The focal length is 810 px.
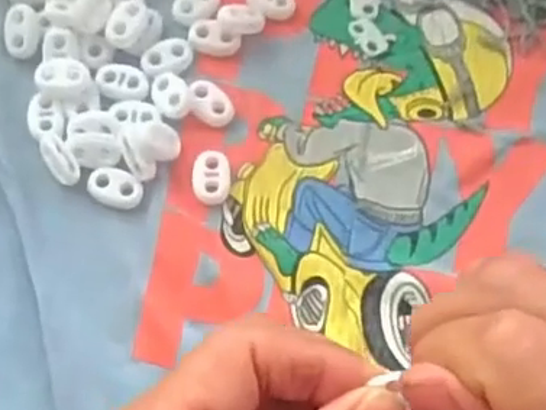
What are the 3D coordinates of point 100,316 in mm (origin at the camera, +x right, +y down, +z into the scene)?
(-65, 42, 301)

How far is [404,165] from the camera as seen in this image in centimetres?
33.9

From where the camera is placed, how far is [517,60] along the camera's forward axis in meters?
0.363

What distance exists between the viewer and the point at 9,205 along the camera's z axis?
315mm

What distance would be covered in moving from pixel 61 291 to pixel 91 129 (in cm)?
6.7

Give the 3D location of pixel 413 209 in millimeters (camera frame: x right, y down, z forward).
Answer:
(57, 2, 333)

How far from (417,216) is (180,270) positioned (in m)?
0.098

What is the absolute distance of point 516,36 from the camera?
14.42 inches

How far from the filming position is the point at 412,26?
14.32 inches

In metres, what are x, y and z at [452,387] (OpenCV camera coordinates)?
(0.043, 0.044, 0.194)

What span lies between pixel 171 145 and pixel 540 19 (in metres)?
0.172

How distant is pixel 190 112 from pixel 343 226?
79 mm

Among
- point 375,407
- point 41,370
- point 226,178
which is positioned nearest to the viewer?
point 375,407

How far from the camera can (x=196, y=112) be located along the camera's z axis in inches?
13.15

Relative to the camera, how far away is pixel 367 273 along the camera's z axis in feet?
1.046

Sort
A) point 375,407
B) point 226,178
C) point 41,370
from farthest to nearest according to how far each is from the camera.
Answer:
1. point 226,178
2. point 41,370
3. point 375,407

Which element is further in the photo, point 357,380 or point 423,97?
point 423,97

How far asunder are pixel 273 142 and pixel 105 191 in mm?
73

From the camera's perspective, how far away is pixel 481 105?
1.157 feet

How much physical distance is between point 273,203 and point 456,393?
148 millimetres

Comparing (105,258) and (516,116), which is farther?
(516,116)

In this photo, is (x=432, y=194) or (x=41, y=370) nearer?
(x=41, y=370)

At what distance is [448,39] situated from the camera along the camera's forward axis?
36.4cm
